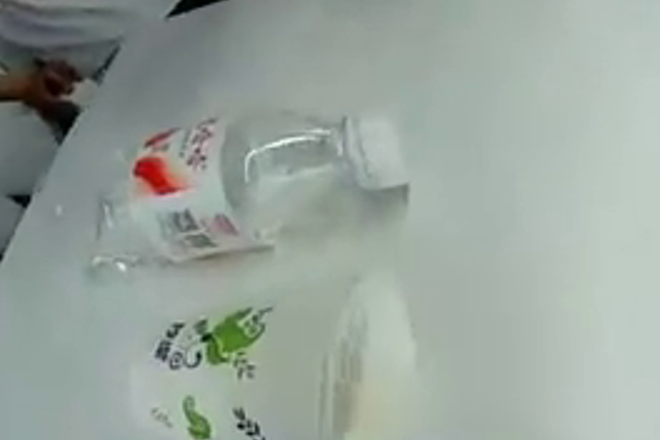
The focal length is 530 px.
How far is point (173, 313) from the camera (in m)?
0.24
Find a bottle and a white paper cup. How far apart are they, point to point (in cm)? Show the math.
Bottle: at (218, 183), depth ≈ 20.6 cm
White paper cup: at (296, 383), depth ≈ 12.9 cm
Offset across the image ≈ 6.3 cm
Depth offset = 20.6 − 12.9 = 7.7 cm
Distance = √(offset across the image² + depth offset²) = √(6.3² + 7.7²) = 9.9 cm
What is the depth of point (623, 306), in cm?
15.8
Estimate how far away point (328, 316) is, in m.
0.14
